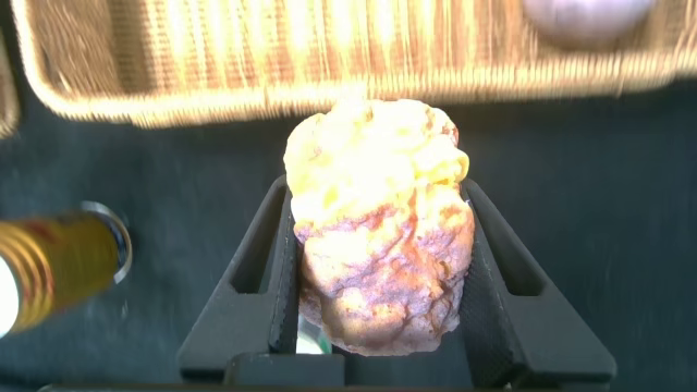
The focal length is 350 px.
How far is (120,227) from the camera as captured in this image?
27.3 cm

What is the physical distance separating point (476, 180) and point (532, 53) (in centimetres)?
9.0

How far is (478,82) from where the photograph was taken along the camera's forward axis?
179 millimetres

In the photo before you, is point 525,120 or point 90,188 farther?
point 90,188

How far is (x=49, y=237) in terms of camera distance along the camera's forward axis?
0.215 meters

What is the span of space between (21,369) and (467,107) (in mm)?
417

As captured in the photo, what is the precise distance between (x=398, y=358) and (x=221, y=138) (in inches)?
8.39

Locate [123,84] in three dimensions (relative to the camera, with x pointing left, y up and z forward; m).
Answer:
(0.156, 0.081, 0.246)

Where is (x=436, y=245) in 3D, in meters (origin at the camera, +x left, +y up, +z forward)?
(-0.023, -0.012, 0.091)

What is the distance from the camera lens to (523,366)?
0.066 m

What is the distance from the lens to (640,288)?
0.826 ft

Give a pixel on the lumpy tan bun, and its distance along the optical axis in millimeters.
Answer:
(375, 250), 85 millimeters

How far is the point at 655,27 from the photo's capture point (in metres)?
0.214

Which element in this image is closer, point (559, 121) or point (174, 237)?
point (559, 121)

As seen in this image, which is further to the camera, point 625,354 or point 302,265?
point 625,354

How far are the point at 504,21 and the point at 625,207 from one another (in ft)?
0.504

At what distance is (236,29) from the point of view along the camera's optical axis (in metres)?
0.243

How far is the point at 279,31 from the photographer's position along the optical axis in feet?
0.792
